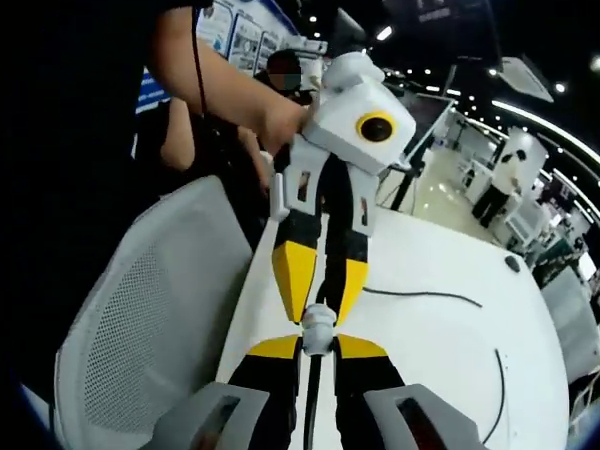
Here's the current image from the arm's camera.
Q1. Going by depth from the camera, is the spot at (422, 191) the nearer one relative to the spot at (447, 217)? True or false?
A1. False

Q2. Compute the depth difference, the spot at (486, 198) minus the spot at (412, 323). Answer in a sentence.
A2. That's about 2.20 m.

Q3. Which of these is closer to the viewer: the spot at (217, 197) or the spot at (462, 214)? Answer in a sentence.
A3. The spot at (217, 197) is closer to the camera.

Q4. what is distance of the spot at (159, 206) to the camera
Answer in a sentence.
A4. It's 0.22 m away.

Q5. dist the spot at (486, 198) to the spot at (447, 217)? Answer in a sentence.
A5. They're about 1.12 m apart.

